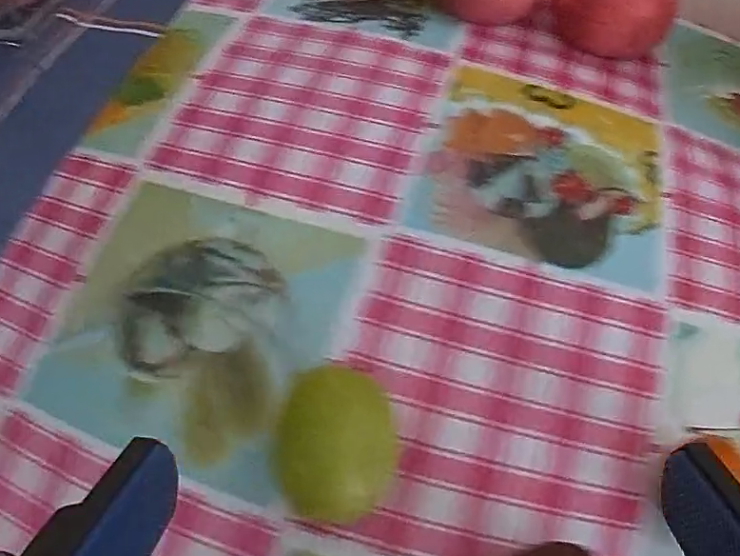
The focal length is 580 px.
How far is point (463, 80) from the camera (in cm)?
29.2
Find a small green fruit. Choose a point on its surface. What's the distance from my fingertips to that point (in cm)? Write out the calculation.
Where the fingertips would meet: at (412, 422), depth ~ 13.1 cm
Small green fruit: at (338, 445), depth ~ 16.2 cm
Forward = object depth - fingertip depth = 16.2 - 13.1 = 3.1 cm
Right of the fingertips ~ -2.2 cm
Down from the fingertips ~ 1.5 cm
Straight-line distance = sqrt(forward**2 + right**2 + down**2) = sqrt(3.1**2 + (-2.2)**2 + 1.5**2) = 4.1 cm
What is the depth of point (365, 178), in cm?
25.3
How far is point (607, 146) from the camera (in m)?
0.276
